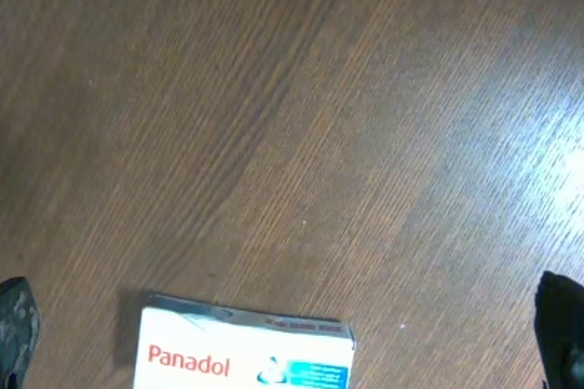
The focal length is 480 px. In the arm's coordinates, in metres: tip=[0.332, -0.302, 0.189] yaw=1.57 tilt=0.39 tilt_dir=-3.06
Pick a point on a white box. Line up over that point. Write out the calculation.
White box: pixel (218, 352)
Spot straight below the gripper: (279, 175)
Error right in the image ≈ -0.033 m
Error up in the image ≈ -0.096 m
Image right, in the arm's axes = (cos(yaw), sin(yaw)) = (cos(1.57), sin(1.57)) = (0.001, 1.000)
Image up, in the arm's axes = (-sin(yaw), cos(yaw)) = (-1.000, 0.001)
Move = error right × image right + error up × image up = -0.033 × (0.001, 1.000) + (-0.096) × (-1.000, 0.001) = (0.096, -0.033) m
Target = tip + move = (0.332, -0.302) + (0.096, -0.033) = (0.428, -0.335) m
Distance to move = √(0.096² + (-0.033)²) = 0.102 m
Lined up to begin with (within 0.02 m)? 0.102 ≥ 0.02, so no
